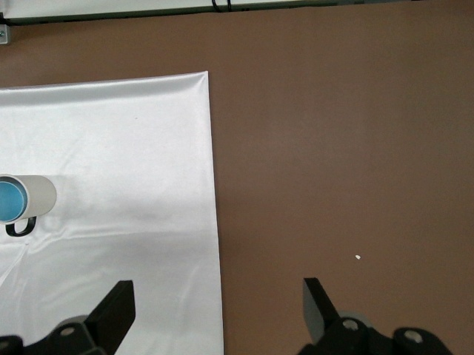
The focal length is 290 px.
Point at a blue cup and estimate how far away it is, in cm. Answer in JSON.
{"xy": [13, 197], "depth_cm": 53.5}
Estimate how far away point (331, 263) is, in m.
0.61
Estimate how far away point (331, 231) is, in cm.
61.0
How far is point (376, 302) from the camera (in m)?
0.61
